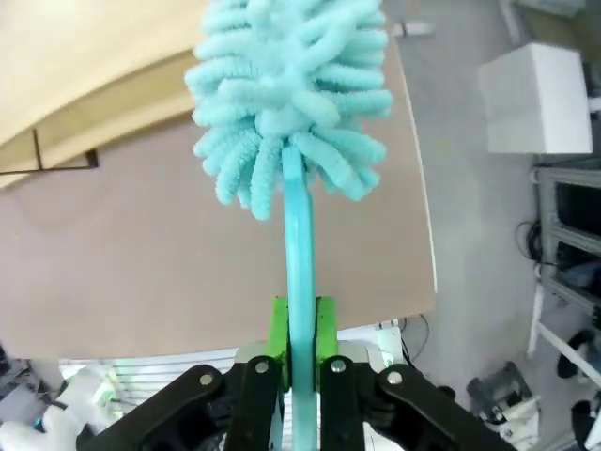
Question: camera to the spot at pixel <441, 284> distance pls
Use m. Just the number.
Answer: 1.52

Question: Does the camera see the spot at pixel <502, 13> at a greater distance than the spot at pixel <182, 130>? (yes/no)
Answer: Yes.

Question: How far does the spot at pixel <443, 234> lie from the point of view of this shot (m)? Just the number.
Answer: 1.47

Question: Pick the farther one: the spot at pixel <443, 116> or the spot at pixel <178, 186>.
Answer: spot at pixel <443, 116>

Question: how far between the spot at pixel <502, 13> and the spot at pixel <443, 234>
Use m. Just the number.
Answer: 1.17

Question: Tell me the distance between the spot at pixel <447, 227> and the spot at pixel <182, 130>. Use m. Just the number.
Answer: 1.27

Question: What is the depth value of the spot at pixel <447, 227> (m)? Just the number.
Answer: 1.46

